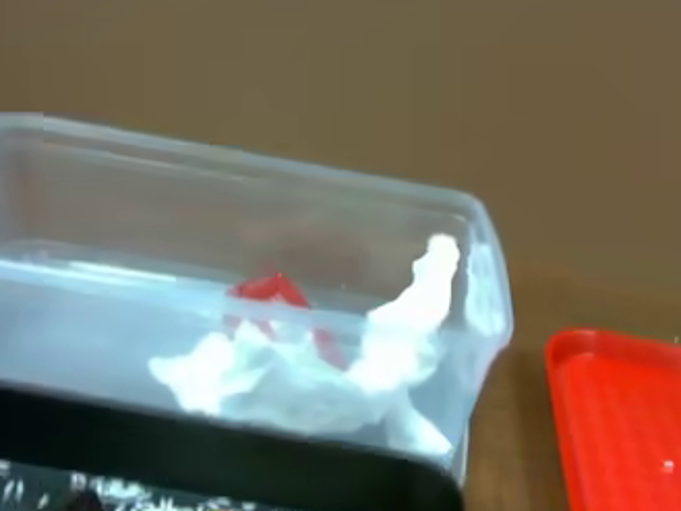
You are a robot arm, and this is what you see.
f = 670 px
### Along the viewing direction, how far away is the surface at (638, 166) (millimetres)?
The surface at (638, 166) sits 569 millimetres from the camera.

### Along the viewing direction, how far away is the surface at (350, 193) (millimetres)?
The surface at (350, 193) sits 452 millimetres from the camera.

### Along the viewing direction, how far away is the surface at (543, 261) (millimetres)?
The surface at (543, 261) sits 620 millimetres from the camera.

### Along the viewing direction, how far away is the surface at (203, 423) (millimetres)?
The surface at (203, 423) sits 306 millimetres from the camera.

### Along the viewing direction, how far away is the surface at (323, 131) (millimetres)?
The surface at (323, 131) sits 587 millimetres from the camera.

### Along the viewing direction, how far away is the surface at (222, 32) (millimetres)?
The surface at (222, 32) sits 560 millimetres from the camera.

